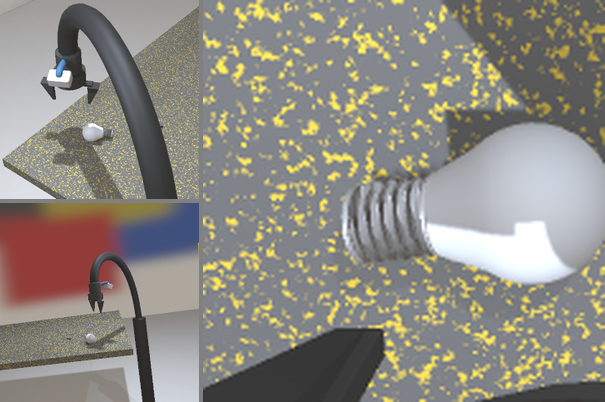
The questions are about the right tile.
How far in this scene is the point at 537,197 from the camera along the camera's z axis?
0.772ft

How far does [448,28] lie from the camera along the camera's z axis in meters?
0.269

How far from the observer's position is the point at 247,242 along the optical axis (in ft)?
1.059

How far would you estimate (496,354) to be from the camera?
31.8 cm

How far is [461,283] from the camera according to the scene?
0.309m
